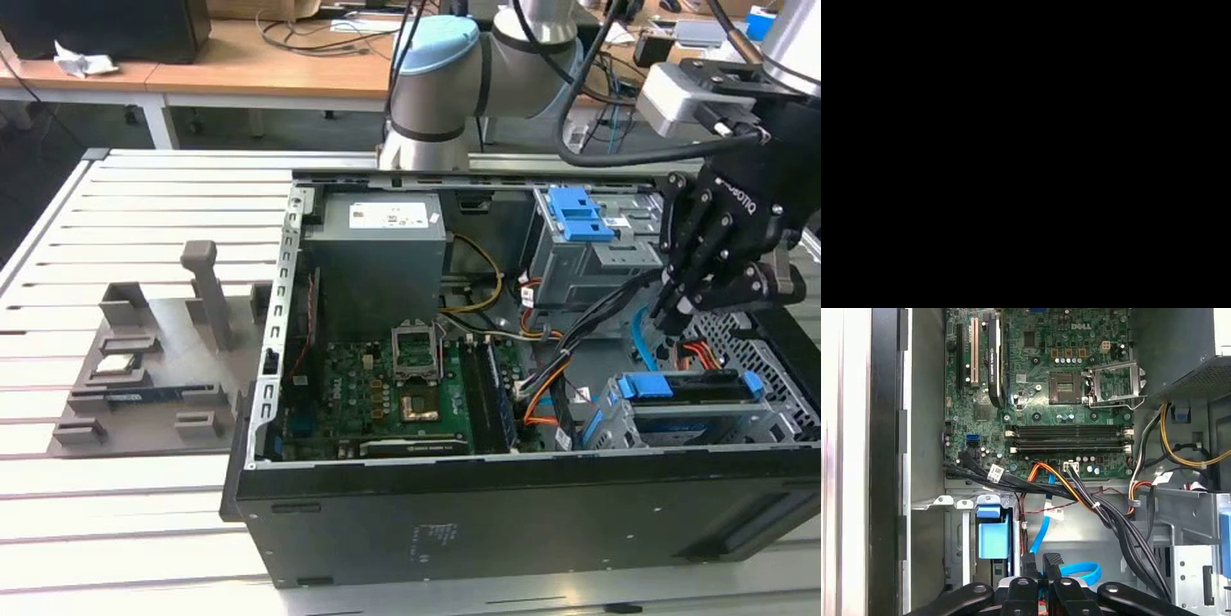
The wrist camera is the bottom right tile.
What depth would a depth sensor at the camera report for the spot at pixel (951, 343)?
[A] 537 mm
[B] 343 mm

B

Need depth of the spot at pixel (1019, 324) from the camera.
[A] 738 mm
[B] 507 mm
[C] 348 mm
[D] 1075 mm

C

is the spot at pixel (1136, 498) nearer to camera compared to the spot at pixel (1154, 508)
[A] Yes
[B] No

B

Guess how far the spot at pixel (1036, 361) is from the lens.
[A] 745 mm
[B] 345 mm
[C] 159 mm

B

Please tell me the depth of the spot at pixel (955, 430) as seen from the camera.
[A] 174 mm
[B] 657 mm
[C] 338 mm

C

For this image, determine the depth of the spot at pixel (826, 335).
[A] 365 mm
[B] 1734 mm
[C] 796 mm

A

